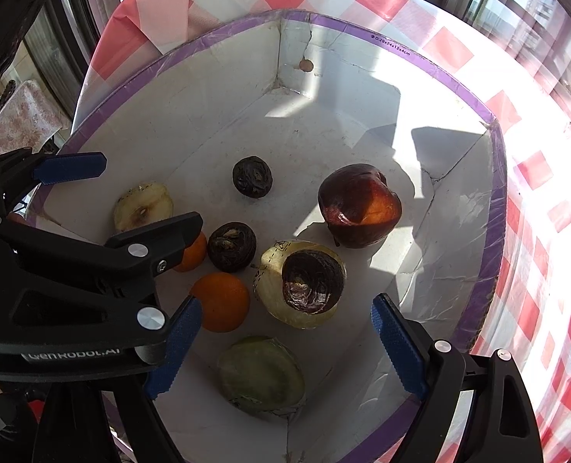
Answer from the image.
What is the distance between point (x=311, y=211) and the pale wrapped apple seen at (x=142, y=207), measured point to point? 6.0 inches.
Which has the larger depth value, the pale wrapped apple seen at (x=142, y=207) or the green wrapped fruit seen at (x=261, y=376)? The pale wrapped apple.
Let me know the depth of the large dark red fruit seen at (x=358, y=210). 6.1 inches.
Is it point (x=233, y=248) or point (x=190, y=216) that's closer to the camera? Point (x=190, y=216).
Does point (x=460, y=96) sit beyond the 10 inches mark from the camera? No.
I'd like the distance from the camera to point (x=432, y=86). 6.3 inches.
